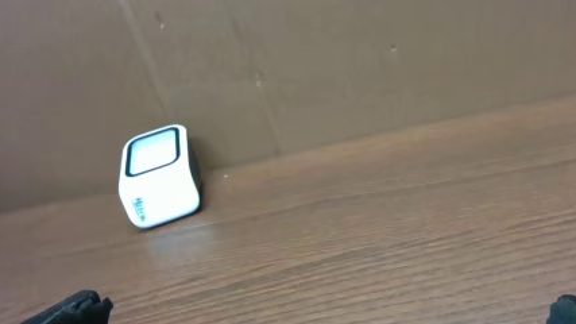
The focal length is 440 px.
### Depth to point column 11, row 284, please. Give it in centimetres.
56.3 cm.

### Tell me the distance from the viewpoint to point column 186, row 7. Give it in centimetres.
58.9 cm.

### Camera distance of point column 6, row 307? Give it in centimetres.
51.7 cm.

### Which one's nearer, point column 229, row 149 or point column 413, row 296?
Point column 413, row 296.

### What distance is there between point column 413, row 296 and point column 186, row 7? Give it in centimetres.
46.1 cm.

### Check whether point column 16, row 231 lies at a greater depth than point column 476, row 305. Write 1 for yes and 0 for no.
1

### What's the as-the-crow-flies distance from point column 6, row 307 to point column 476, row 305? Give it in centimetres.
49.5 cm.

